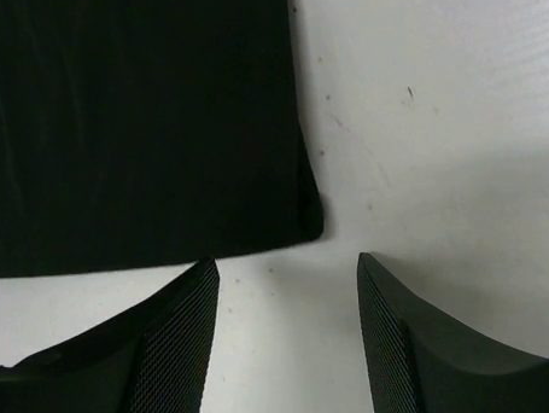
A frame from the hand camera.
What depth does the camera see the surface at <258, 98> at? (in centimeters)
Approx. 16.2 centimeters.
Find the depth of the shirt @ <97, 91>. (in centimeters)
Approx. 22.1 centimeters.
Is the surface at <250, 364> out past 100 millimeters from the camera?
Yes.
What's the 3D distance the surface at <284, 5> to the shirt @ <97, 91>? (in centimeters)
Approx. 10.9 centimeters.
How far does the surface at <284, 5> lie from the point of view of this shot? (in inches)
Approx. 6.0 inches.
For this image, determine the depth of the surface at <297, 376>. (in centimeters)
Approx. 17.6 centimeters.
